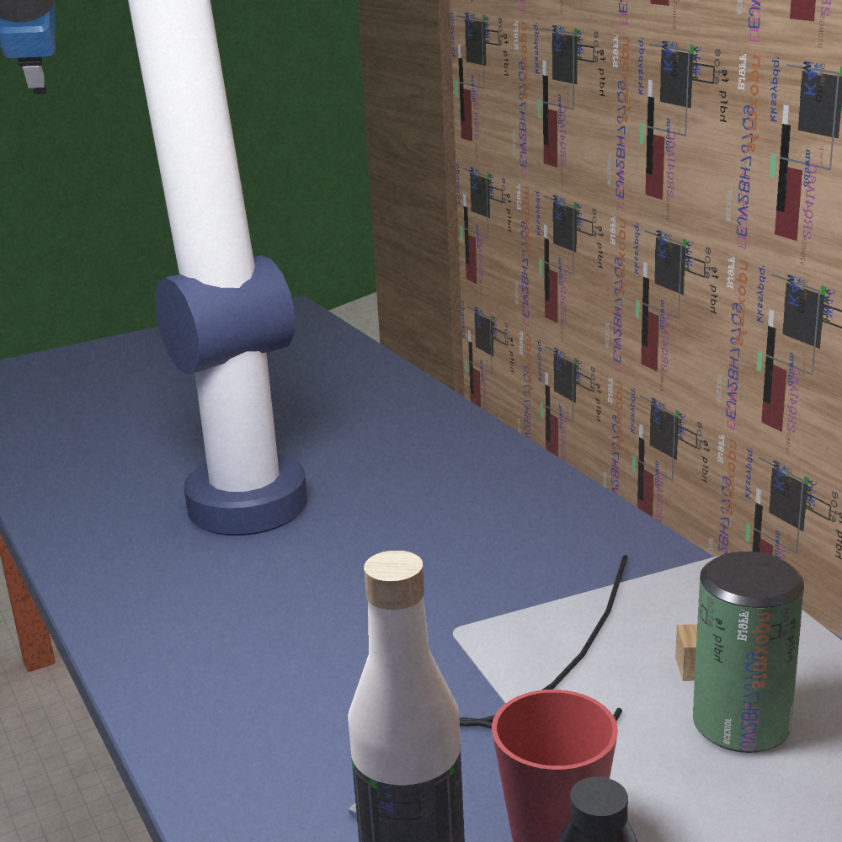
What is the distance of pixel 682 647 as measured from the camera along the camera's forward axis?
90.4 centimetres

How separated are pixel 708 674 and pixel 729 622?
0.161 feet

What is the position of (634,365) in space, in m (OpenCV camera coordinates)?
(0.268, -0.069, 1.559)

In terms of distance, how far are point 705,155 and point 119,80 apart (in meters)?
2.517

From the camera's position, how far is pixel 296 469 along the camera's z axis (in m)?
1.184

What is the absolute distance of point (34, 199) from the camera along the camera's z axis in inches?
132.85

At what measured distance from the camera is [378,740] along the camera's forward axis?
64.6cm

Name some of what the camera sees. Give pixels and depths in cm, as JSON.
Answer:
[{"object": "bottle", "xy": [403, 717], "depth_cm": 64.2}, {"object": "can", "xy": [747, 650], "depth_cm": 79.7}]

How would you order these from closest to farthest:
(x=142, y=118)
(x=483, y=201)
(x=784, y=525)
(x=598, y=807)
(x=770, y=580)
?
(x=598, y=807), (x=770, y=580), (x=784, y=525), (x=483, y=201), (x=142, y=118)

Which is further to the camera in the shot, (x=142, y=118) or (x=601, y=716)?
(x=142, y=118)

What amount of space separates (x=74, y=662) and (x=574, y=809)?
479 millimetres

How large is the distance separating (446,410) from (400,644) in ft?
2.483

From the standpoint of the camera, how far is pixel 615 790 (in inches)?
25.75

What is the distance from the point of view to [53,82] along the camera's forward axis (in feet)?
10.935

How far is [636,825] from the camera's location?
2.548ft

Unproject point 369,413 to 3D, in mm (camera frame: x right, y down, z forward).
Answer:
(-58, -8, 1382)

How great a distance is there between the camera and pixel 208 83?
3.370ft

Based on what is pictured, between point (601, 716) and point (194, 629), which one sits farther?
point (194, 629)
